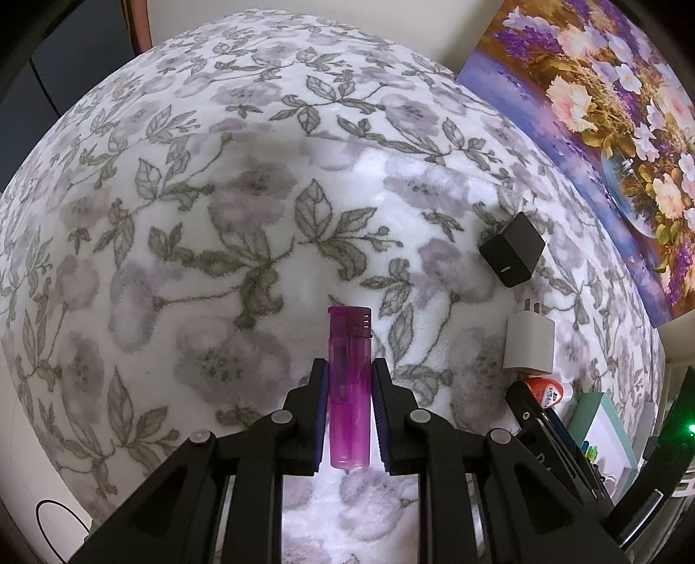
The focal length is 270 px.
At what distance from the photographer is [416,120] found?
0.721 feet

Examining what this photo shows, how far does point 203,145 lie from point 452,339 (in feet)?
0.799

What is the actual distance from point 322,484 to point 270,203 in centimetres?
18.7

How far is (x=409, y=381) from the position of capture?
0.158 metres

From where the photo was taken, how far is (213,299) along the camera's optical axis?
0.149 meters

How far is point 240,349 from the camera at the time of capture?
146mm

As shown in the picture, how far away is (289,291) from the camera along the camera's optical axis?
159 millimetres

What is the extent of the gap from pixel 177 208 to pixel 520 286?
27.7cm

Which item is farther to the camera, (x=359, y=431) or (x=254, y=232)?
(x=254, y=232)

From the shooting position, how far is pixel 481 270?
0.187 m

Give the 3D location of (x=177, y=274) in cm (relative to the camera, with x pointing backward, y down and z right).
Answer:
(-14.8, -1.6, -11.0)

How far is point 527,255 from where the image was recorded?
0.544 ft

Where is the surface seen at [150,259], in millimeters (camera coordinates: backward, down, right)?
(-146, -27, -135)

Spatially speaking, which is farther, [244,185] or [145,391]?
[244,185]

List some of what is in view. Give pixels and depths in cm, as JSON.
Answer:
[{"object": "translucent purple plastic lighter", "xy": [349, 386], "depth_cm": 11.3}]

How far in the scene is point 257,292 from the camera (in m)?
0.155

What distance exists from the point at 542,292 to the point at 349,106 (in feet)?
0.826

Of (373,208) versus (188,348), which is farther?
(373,208)
